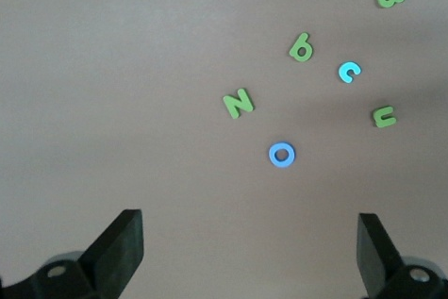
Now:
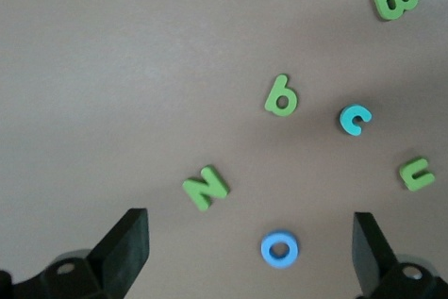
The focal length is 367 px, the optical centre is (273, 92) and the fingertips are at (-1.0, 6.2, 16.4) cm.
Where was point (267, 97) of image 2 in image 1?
[292, 47]
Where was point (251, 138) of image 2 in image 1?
[275, 73]
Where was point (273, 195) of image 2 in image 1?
[284, 115]
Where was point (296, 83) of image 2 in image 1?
[313, 40]
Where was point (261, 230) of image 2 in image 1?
[271, 139]
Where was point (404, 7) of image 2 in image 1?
[395, 0]
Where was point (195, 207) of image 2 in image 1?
[229, 115]
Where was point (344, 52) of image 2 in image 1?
[349, 24]
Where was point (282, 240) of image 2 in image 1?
[285, 147]
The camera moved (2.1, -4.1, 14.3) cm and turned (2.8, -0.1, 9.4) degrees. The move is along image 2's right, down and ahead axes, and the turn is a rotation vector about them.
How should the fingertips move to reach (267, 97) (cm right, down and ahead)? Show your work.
Match in image 1: (292, 47)
Lens distortion: small
With the camera's turn undone = (292, 47) rotated by (-2.8, 0.1, -9.4) degrees = (286, 62)
Disparity in y = 62 − 97 = -35 px
Pixels from centre = 62 − 92 = -30 px
Depth = (focal length × move down − pixels from centre × move ahead) ÷ disparity = (367 × (-4.1) − (-30) × 14.3) ÷ (-35) = (-1504.7 − (-429)) ÷ (-35) = -1075.7 ÷ (-35) = 30.7 cm
Right of the camera = (x − centre x) × depth ÷ focal length = (267 − 273) × 30.7 ÷ 367 = -0.5 cm
Down from the camera = (y − centre y) × depth ÷ focal length = (97 − 92) × 30.7 ÷ 367 = 0.4 cm
Offset = (right, down, depth) − fingertips = (-0.5, 0.4, 30.7) − (-1.0, 6.2, 16.4) = (0.5, -5.8, 14.3) cm
Between the fingers? no
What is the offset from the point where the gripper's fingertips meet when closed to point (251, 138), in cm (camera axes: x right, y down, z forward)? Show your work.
Match in image 1: (275, 73)
Lens distortion: small
With the camera's turn undone = (275, 73) rotated by (-2.8, 0.1, -9.4) degrees = (274, 91)
Disparity in y = 91 − 138 = -47 px
Pixels from centre = 91 − 92 = -1 px
Depth = (focal length × move down − pixels from centre × move ahead) ÷ disparity = (367 × (-4.1) − (-1) × 14.3) ÷ (-47) = (-1504.7 − (-14.3)) ÷ (-47) = -1490.4 ÷ (-47) = 31.7 cm
Right of the camera = (x − centre x) × depth ÷ focal length = (251 − 273) × 31.7 ÷ 367 = -1.9 cm
Down from the camera = (y − centre y) × depth ÷ focal length = (138 − 92) × 31.7 ÷ 367 = 4.0 cm
Offset = (right, down, depth) − fingertips = (-1.9, 4.0, 31.7) − (-1.0, 6.2, 16.4) = (-0.9, -2.2, 15.3) cm
Between the fingers? no
